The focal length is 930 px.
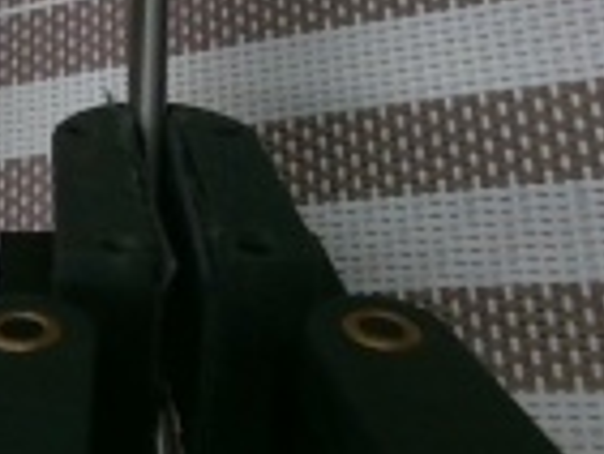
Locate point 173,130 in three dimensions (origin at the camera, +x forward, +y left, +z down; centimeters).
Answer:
(9.3, 1.3, -1.0)

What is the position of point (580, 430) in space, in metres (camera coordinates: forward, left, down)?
(0.112, -0.028, 0.021)

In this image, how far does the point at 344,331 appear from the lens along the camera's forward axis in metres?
0.074

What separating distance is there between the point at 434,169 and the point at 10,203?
5.8 cm

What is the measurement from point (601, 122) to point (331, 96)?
0.030 meters

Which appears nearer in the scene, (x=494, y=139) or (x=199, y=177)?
(x=199, y=177)

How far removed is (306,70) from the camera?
4.85 inches

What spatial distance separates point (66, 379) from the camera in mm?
64

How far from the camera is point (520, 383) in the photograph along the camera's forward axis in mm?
113

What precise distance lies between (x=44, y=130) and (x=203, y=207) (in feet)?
0.187

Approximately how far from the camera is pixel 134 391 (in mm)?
77

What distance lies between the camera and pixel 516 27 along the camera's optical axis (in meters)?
0.119

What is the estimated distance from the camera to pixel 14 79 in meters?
0.132

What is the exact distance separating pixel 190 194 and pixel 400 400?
0.089 feet

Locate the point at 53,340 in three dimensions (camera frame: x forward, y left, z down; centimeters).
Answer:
(6.8, 1.8, 0.9)

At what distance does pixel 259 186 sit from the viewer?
0.085m

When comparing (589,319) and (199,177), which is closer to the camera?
(199,177)

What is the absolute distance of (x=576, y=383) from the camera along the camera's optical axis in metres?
0.112
